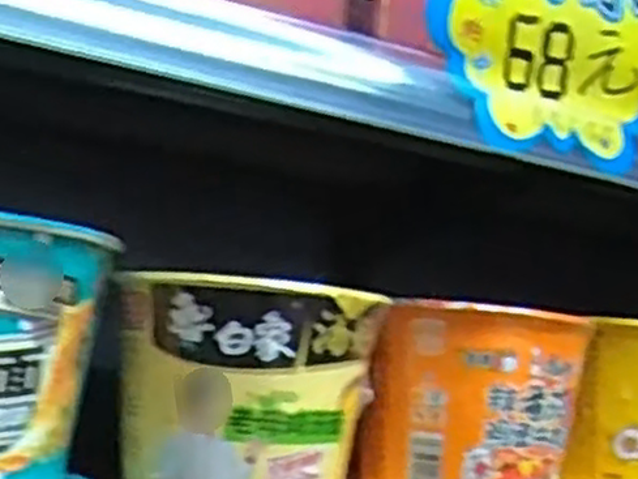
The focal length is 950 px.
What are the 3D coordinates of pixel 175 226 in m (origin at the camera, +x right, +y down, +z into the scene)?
(-0.117, -0.010, 0.780)

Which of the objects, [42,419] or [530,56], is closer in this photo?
[42,419]

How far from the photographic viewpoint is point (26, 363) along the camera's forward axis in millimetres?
369

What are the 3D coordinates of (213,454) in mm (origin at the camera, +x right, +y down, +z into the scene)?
(-45, 92, 401)

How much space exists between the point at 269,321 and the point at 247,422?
0.146 ft

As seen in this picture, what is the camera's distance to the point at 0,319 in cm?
36.2

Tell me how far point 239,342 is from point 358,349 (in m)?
0.060

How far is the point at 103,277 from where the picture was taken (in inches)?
16.59

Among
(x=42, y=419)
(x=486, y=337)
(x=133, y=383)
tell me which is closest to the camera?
(x=42, y=419)

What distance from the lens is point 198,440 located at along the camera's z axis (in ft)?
1.322

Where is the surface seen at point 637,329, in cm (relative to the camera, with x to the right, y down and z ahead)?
(18.6, 5.2, 54.1)

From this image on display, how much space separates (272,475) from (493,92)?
0.680 feet

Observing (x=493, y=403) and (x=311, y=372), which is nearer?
(x=311, y=372)

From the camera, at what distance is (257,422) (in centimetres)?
40.4

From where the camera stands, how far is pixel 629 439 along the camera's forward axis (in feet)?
1.790

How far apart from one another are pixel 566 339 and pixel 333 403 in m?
0.140

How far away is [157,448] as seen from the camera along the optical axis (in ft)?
1.354

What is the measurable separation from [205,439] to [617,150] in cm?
25.8

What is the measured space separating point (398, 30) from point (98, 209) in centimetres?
35.7

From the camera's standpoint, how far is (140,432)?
1.379 ft

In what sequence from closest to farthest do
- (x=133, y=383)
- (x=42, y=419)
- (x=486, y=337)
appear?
(x=42, y=419) < (x=133, y=383) < (x=486, y=337)

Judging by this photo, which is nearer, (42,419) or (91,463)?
(42,419)

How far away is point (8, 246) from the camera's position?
364 mm
